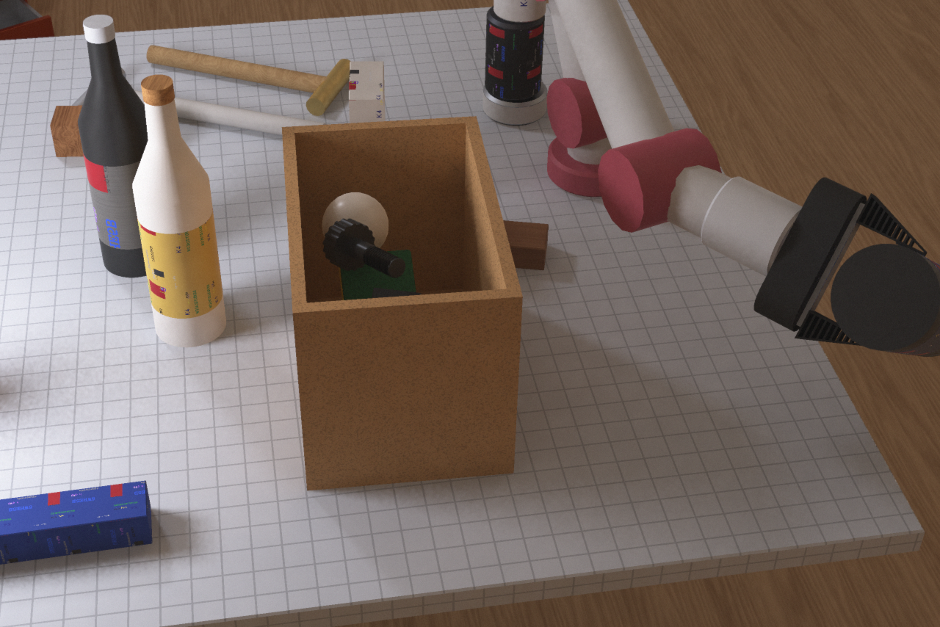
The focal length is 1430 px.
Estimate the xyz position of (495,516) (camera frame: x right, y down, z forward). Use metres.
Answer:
(0.024, 0.191, 1.343)

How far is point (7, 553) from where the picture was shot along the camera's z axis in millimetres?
1280

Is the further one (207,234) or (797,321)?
(207,234)

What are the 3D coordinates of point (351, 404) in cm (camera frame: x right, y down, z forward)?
(-10.8, 8.3, 130.1)

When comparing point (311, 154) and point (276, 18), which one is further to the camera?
point (276, 18)

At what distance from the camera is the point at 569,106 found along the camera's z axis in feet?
5.556

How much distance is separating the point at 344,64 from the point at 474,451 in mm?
767

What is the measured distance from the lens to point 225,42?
2.034 meters

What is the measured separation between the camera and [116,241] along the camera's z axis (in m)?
1.583

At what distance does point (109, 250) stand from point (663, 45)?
2.032 meters

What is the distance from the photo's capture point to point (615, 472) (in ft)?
4.560

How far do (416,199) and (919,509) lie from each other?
111.8 cm

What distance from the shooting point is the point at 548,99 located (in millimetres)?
1737

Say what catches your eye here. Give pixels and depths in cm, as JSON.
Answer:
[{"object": "hammer", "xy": [259, 74], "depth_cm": 192.9}, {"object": "can", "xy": [513, 57], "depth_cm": 181.1}]

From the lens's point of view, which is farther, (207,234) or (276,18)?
(276,18)

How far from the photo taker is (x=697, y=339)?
154.6cm

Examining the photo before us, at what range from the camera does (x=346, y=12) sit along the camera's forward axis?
3.452 metres

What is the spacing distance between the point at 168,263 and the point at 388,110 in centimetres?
53.7
